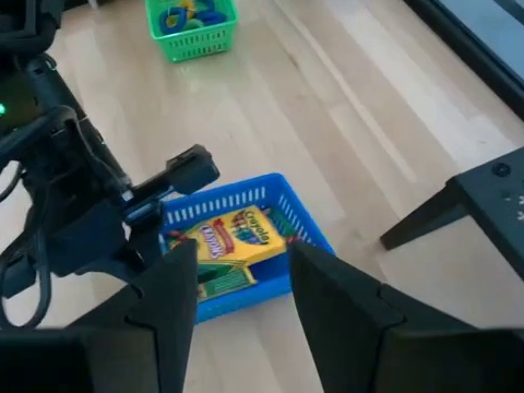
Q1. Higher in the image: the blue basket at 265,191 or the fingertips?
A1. the blue basket at 265,191

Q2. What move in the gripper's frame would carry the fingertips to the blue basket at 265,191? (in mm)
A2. right by 40 mm, then down by 67 mm, then forward by 239 mm

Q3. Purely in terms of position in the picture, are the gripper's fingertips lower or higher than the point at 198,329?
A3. higher

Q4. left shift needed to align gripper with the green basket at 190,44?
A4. yes

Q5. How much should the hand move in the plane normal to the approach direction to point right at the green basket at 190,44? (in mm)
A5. left by 43 mm, then up by 77 mm

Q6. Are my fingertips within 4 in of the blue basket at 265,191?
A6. no

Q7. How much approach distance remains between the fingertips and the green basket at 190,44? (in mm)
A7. 409 mm

